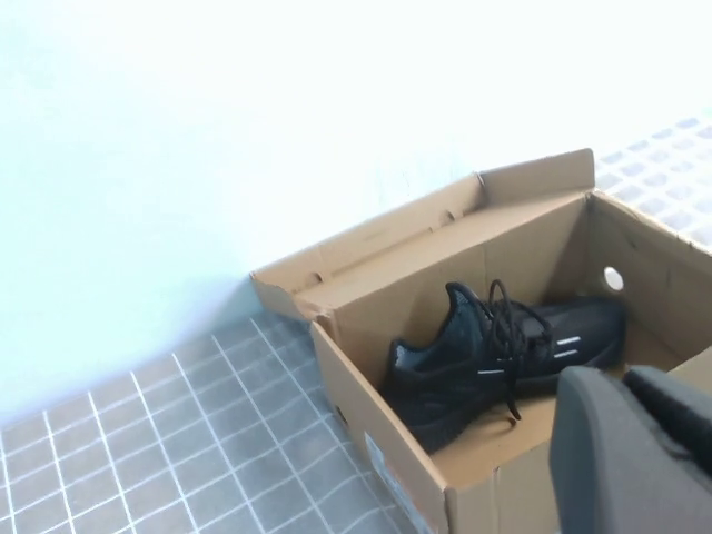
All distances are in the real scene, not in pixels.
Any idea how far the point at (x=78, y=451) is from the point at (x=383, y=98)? 0.479 m
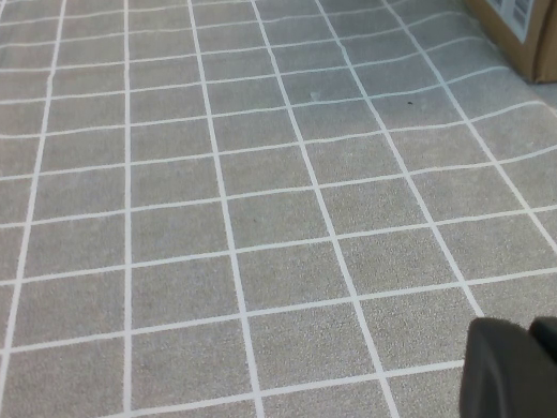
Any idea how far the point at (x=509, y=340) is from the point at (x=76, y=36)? 0.433 m
